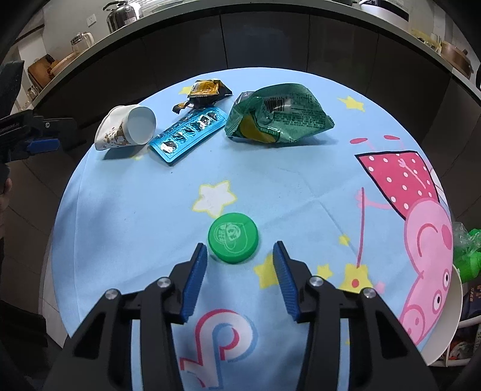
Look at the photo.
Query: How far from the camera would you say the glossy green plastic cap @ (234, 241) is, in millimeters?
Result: 128 mm
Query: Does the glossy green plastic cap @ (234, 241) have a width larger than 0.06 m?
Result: no
